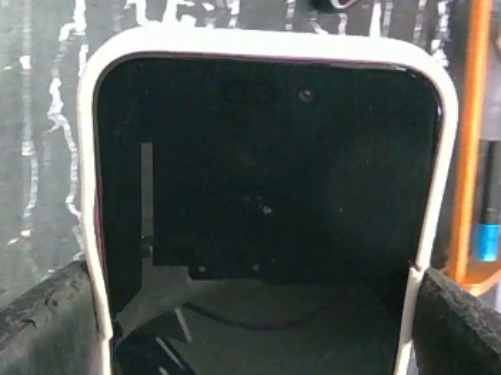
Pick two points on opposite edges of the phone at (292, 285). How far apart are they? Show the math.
Actual span ≈ 7.2 cm
Opposite edges: (93, 285), (418, 285)
Span in the image = 418 − 93 = 325 px
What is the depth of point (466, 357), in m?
0.106
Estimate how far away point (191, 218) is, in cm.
13.1
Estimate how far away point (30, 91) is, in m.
0.210
